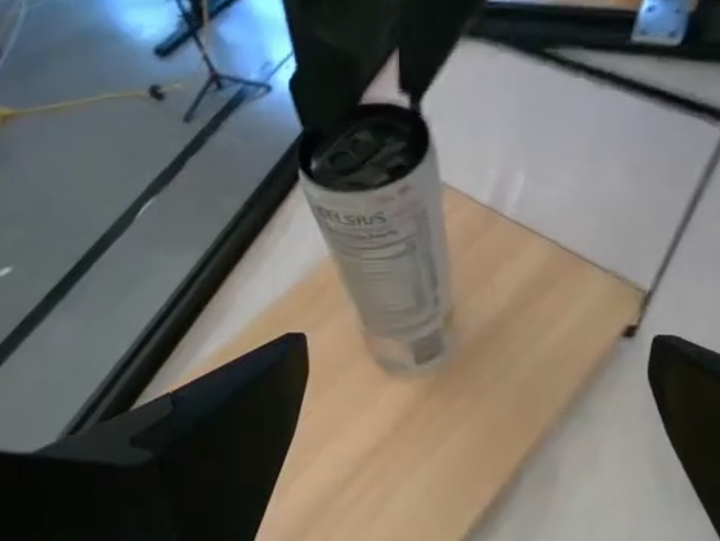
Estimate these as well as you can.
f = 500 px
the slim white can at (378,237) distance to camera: 0.201 m
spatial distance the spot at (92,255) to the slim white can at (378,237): 1.816 m
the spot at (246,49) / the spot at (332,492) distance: 2.548 m
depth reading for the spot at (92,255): 1.777 m
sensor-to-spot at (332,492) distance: 0.272 m
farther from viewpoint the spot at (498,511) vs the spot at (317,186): The spot at (498,511)
